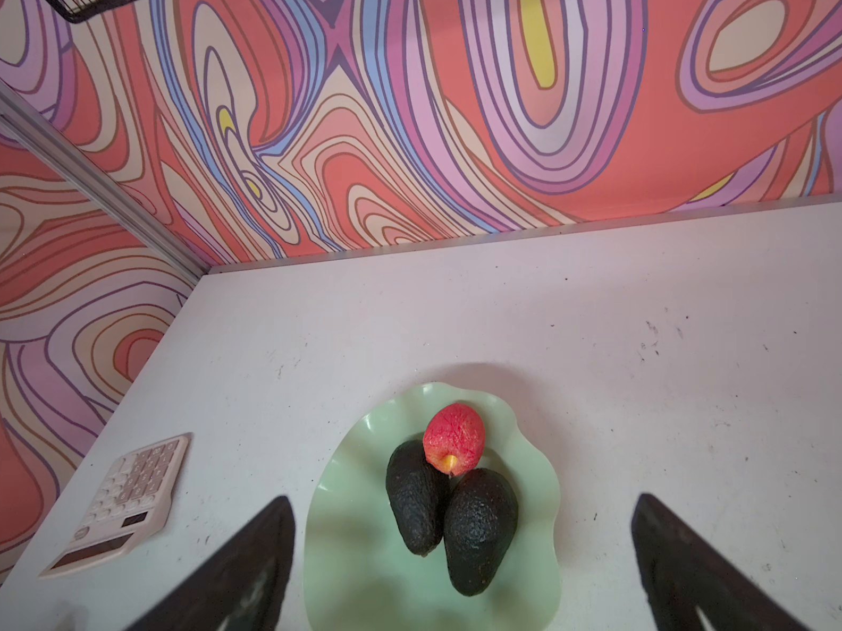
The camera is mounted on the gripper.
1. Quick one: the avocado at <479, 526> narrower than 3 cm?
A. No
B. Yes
A.
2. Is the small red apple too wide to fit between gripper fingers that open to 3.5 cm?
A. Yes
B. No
A.
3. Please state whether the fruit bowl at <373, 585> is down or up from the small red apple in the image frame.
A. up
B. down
B.
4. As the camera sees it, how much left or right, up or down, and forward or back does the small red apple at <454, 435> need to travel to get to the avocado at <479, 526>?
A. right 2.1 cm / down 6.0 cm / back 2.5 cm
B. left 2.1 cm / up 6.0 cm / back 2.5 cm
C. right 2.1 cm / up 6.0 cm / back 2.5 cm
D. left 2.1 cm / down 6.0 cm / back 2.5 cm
A.
